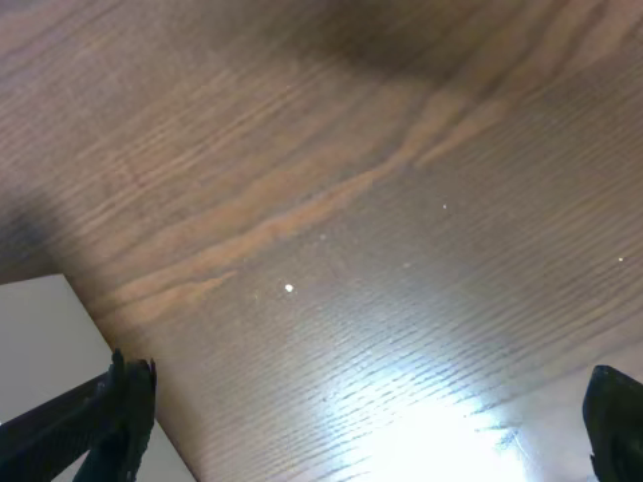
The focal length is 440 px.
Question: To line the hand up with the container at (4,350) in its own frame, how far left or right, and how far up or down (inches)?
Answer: It's 7.8 in left and 3.2 in down in the gripper's frame.

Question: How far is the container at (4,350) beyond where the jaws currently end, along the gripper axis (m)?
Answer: Approximately 0.115 m.

